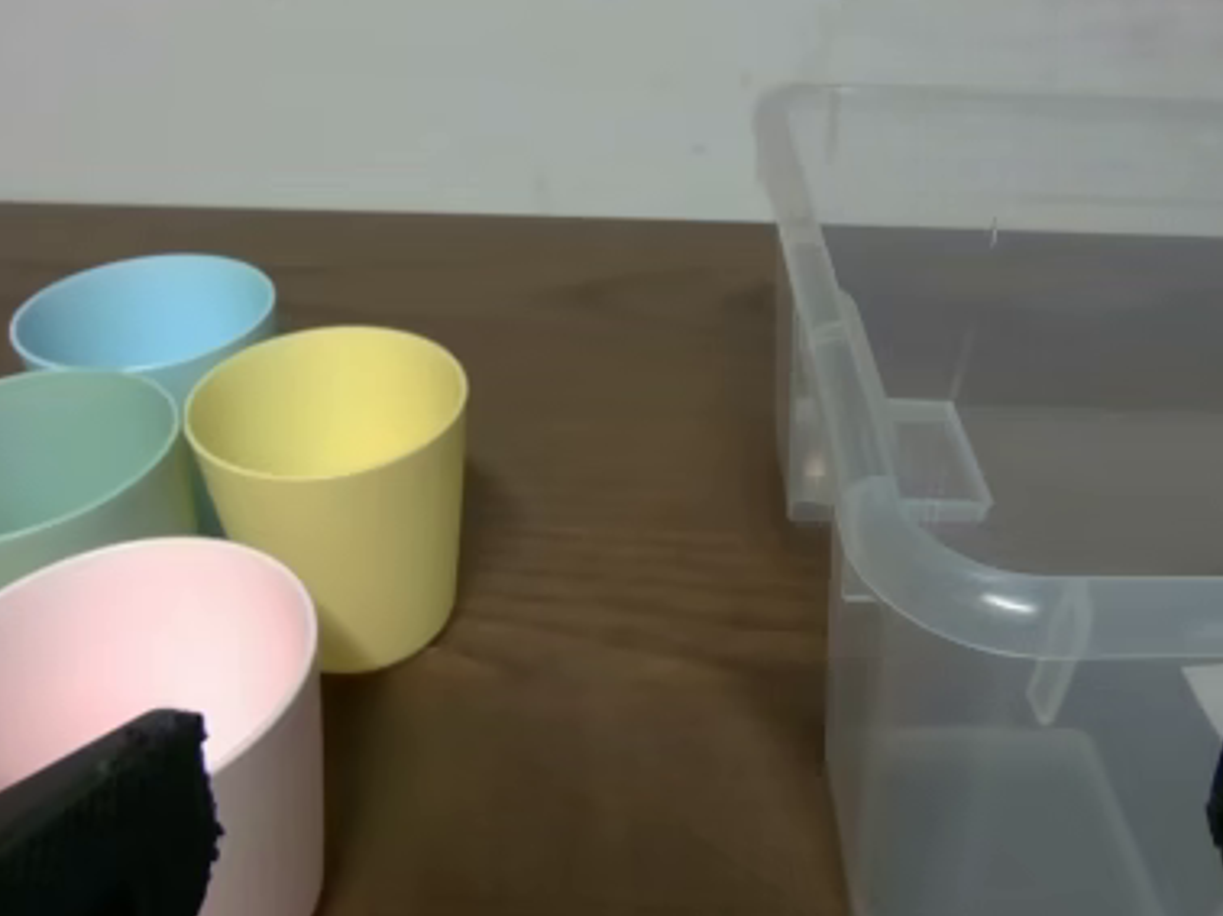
- So how long's the yellow cup at column 321, row 419 in inches? Roughly is fine. Reply in plain English.
- About 4 in.
- Does a 1 in opening suffice to grasp the yellow cup at column 321, row 419 across its width?
- No
